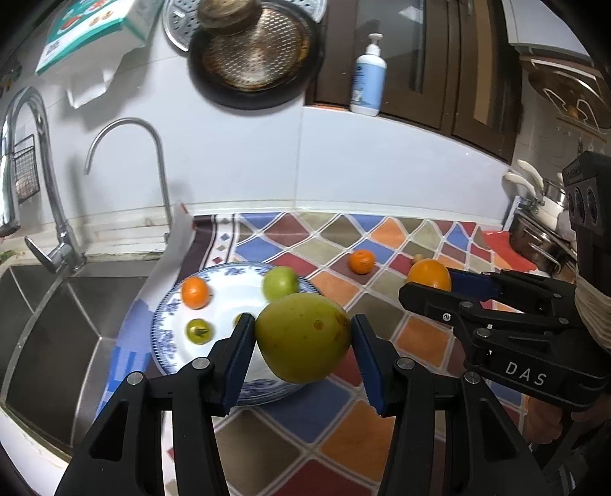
- Am I right that the large yellow-green pear at pixel column 304, row 338 is wider than 32 millimetres?
- Yes
- Estimate the real-world distance between the blue-rimmed white plate at pixel column 168, row 324 and the large yellow-green pear at pixel column 304, row 338. Answer in a sentence.
- The Euclidean distance from the blue-rimmed white plate at pixel column 168, row 324 to the large yellow-green pear at pixel column 304, row 338 measures 219 millimetres.
- How far into the scene is the large yellow-green pear at pixel column 304, row 338, counting from the camera? Answer in a sentence.
- The large yellow-green pear at pixel column 304, row 338 sits 99 millimetres from the camera.
